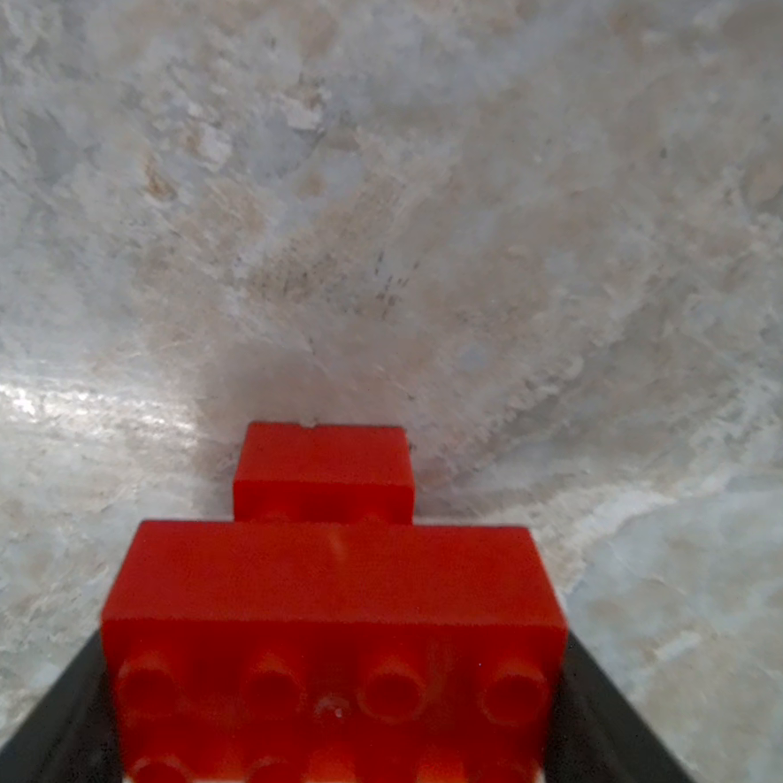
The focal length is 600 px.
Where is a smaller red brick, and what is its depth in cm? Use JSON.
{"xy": [320, 470], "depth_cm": 10.7}
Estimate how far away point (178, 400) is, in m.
0.118
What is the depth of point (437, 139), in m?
0.104
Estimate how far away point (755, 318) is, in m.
0.115
